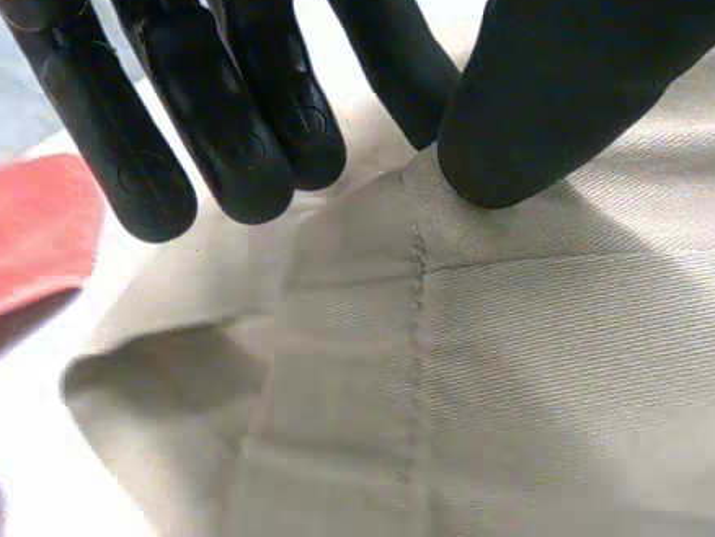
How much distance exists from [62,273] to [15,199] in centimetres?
6.5

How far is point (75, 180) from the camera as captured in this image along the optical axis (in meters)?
0.361

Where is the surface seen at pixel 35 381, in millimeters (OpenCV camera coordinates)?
(-135, 47, 265)

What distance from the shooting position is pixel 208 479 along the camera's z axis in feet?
0.618

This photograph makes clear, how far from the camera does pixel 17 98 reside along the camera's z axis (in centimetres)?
58.3

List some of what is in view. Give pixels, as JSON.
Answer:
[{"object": "khaki cloth", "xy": [539, 405]}]

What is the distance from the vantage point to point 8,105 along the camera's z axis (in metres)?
0.580

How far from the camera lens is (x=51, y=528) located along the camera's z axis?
0.653 feet

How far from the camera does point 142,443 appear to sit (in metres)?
0.209

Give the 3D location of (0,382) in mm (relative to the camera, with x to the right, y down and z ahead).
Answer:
(-155, 50, 274)

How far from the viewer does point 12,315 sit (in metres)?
0.309

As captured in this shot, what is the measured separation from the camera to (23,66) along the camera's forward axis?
578mm

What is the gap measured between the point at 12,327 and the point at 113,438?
0.415 ft
